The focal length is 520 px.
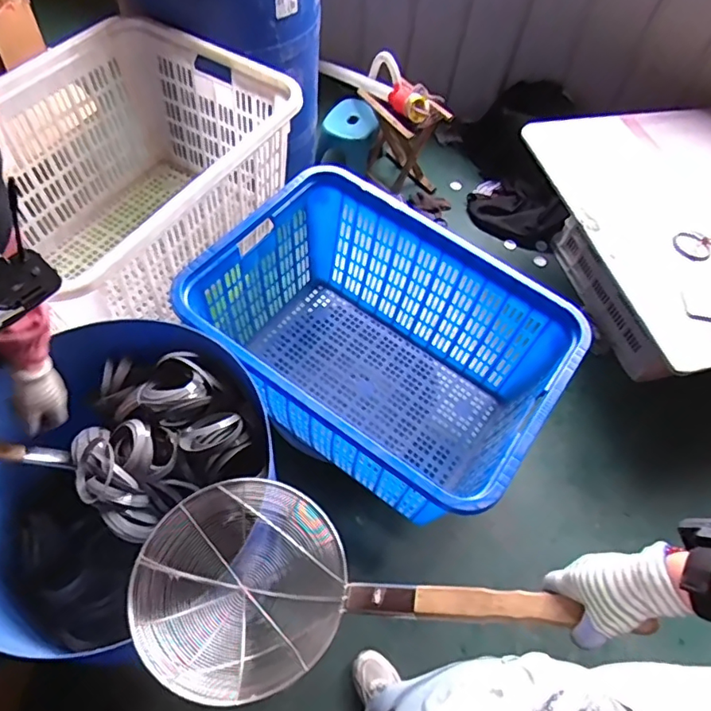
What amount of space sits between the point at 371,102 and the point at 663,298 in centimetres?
107.9

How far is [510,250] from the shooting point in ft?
5.765

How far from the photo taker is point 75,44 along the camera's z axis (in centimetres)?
125.6

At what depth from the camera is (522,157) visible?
180.3cm

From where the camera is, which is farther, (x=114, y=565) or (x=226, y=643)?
(x=114, y=565)

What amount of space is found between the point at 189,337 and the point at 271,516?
1.332 ft

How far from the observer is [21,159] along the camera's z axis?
1.278 metres

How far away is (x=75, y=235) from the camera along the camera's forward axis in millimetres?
1437

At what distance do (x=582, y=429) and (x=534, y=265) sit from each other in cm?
56.2

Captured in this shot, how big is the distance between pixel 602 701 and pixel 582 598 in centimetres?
31.2

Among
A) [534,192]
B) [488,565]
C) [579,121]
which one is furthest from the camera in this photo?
[534,192]

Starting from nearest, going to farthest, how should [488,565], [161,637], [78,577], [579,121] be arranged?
[161,637], [78,577], [488,565], [579,121]

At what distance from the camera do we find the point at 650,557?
481 mm

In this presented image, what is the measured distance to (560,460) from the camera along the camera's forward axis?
1.454m

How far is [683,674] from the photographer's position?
0.272 m

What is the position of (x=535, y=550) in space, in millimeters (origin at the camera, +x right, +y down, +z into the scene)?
(455, 494, 1304)

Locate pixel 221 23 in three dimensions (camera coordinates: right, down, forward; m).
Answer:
(-0.337, -0.833, 1.346)

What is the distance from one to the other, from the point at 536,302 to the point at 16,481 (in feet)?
3.788

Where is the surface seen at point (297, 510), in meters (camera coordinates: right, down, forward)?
(-0.088, 0.234, 0.780)

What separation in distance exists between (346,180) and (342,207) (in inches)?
3.32

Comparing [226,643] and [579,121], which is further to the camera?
[579,121]

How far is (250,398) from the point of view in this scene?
3.362 feet

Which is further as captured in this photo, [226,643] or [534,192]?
[534,192]
